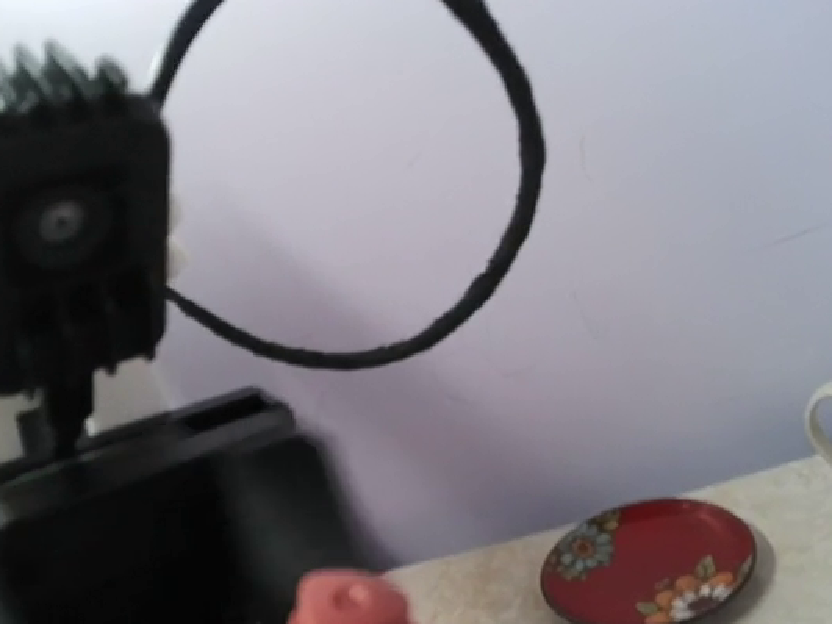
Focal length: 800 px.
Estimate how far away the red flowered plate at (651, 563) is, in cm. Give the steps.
Actual size ≈ 16.0 cm
Edges: (539, 584), (755, 548)
Size in the image = sqrt((755 - 539)^2 + (584 - 548)^2) = 219 px
Distance from the camera = focal length * actual size / size in the image = 800 * 16.0 / 219 = 58.4 cm
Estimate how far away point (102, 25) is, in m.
0.649
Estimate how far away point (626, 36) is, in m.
0.575
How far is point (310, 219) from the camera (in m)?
0.654
